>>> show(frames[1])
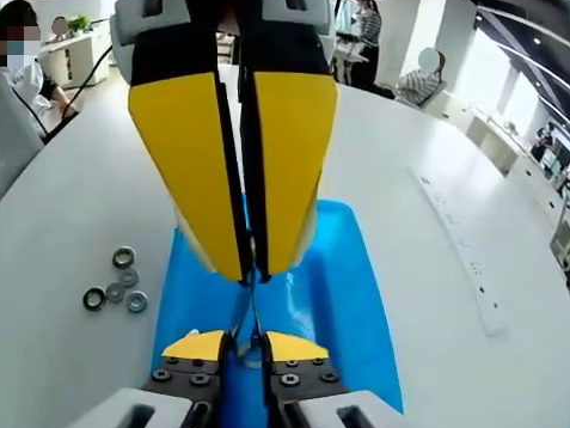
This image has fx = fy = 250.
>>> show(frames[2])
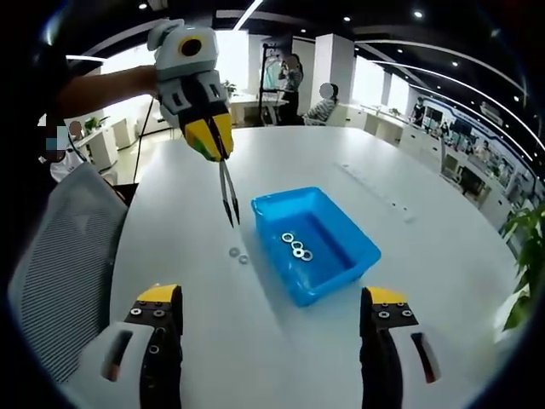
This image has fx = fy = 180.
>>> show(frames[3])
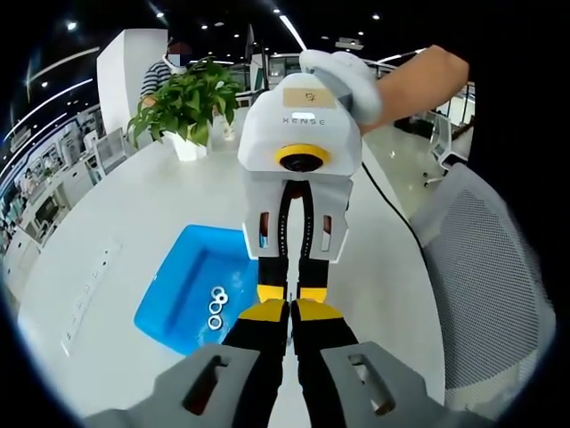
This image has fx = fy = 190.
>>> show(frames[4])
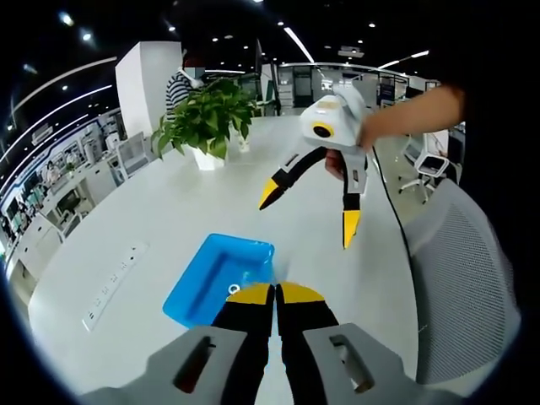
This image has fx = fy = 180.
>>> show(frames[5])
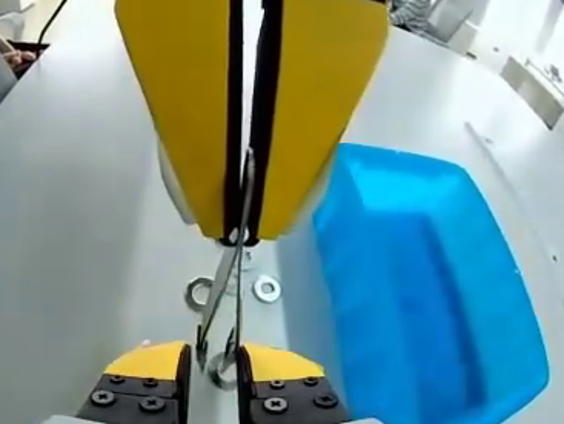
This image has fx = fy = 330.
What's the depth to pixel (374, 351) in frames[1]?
12.4 centimetres.
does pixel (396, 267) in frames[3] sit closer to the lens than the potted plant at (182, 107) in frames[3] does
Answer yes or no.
Yes.
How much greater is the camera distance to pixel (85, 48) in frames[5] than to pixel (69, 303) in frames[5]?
About 15.4 centimetres further away.
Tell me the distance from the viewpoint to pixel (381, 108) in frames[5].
35.3 centimetres or so.
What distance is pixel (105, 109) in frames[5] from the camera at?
The camera is 22.7 centimetres from pixel (105, 109) in frames[5].
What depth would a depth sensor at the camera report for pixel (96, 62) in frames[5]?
It's about 27.1 centimetres away.
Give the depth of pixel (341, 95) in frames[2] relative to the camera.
Depth: 351.4 centimetres.
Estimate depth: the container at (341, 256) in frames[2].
Around 25.2 centimetres.
